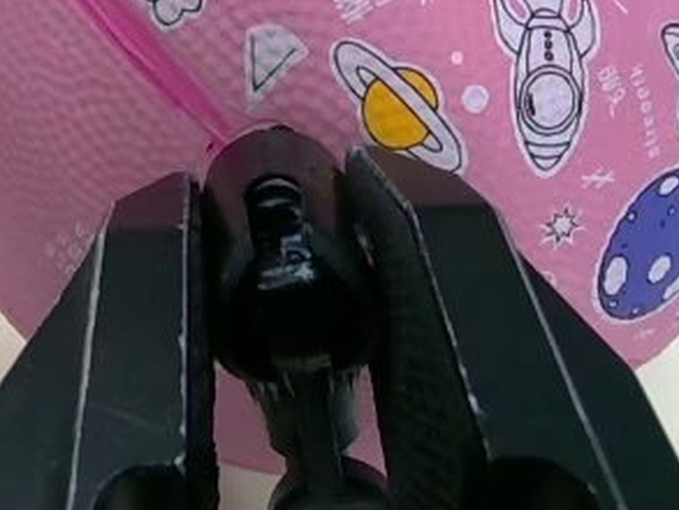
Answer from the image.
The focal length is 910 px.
the black fitting @ <283, 270>–point <100, 281> distance ... 1.7 cm
distance camera to the black fitting @ <283, 270> ... 8.2 cm
range delta point <300, 89> minus point <499, 223> ... 2.3 cm
closer one (point <100, 281>, point <84, 186>) ... point <100, 281>
